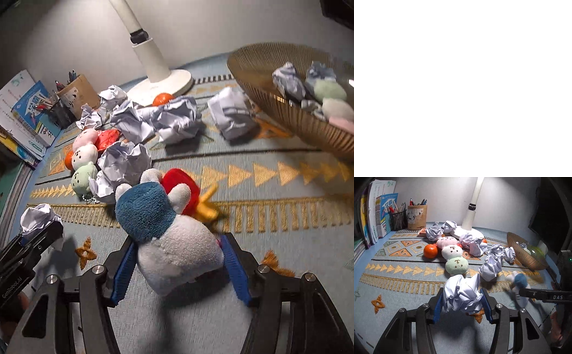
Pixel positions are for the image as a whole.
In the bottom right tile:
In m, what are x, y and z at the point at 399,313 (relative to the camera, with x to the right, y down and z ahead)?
(-0.061, 0.044, 0.055)

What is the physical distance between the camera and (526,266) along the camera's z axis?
27.1 centimetres

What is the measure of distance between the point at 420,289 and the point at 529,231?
77.1 centimetres

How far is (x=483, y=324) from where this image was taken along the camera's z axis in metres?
0.119

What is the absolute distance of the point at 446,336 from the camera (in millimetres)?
95

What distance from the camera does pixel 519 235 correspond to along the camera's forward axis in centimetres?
49.2

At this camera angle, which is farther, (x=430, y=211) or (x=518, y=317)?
(x=430, y=211)

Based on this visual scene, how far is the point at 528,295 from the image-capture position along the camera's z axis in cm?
12.4

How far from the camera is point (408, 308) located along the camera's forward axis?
110mm

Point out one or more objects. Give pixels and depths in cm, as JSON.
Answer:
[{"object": "three-ball plush", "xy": [452, 253], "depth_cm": 17.9}, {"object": "orange", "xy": [430, 251], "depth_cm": 18.8}, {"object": "counter", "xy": [394, 272], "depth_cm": 15.0}]

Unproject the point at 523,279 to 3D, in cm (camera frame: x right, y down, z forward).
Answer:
(13.6, 2.5, 14.6)

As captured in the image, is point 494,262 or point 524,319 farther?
point 494,262

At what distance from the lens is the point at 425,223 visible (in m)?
0.335

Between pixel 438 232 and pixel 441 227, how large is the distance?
0.226 feet

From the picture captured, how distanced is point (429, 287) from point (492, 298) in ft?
0.384

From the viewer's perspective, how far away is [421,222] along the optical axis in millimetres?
305

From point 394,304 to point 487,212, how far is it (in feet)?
1.740
